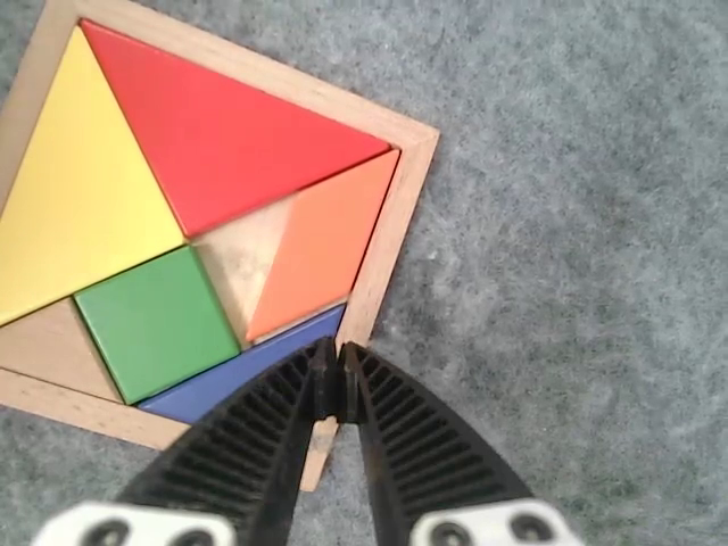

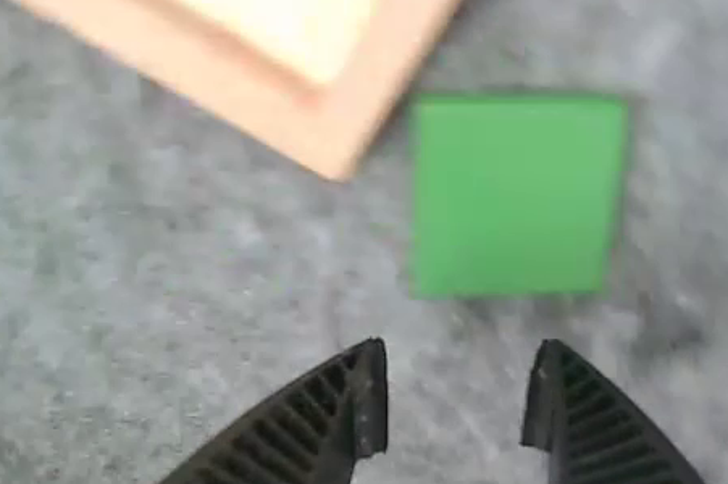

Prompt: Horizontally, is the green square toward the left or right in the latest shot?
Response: right

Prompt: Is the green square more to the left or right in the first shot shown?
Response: left

